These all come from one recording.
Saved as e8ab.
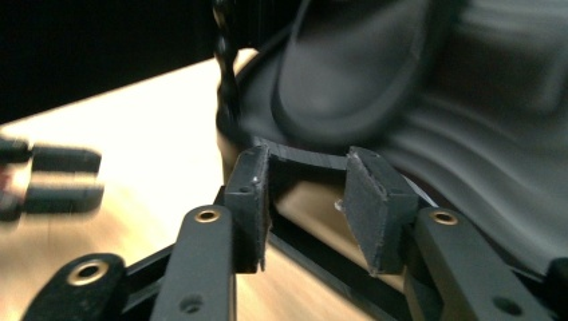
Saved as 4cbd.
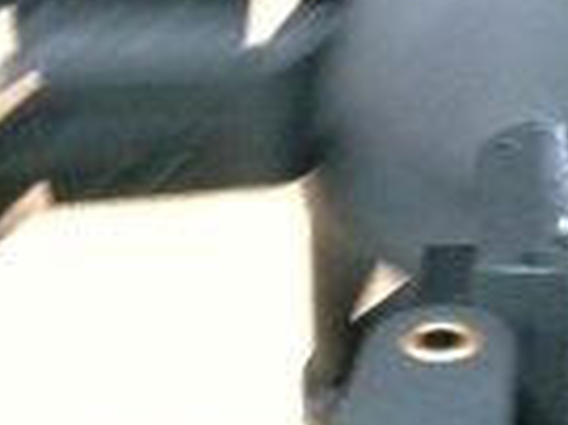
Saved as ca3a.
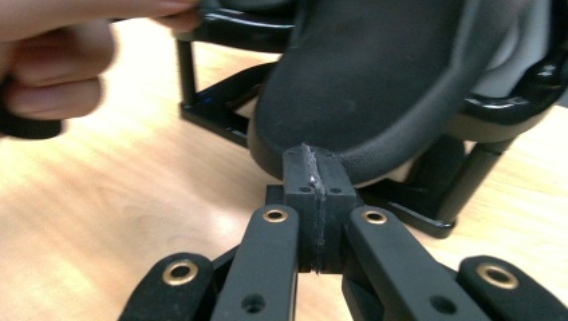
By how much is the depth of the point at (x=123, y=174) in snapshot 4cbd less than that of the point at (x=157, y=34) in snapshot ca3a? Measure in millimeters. 349
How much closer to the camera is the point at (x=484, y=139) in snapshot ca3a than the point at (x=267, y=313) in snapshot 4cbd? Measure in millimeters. 148
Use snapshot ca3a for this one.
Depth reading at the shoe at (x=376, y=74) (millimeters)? 139
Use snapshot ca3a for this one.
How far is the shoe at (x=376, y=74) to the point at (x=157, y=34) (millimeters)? 439
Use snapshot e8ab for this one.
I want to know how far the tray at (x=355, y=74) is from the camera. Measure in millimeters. 179
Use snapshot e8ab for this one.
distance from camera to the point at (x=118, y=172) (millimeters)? 303
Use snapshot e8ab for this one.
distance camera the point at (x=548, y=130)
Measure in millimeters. 151
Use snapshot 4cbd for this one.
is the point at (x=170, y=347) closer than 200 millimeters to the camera no
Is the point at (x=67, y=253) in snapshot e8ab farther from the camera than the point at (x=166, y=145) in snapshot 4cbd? yes
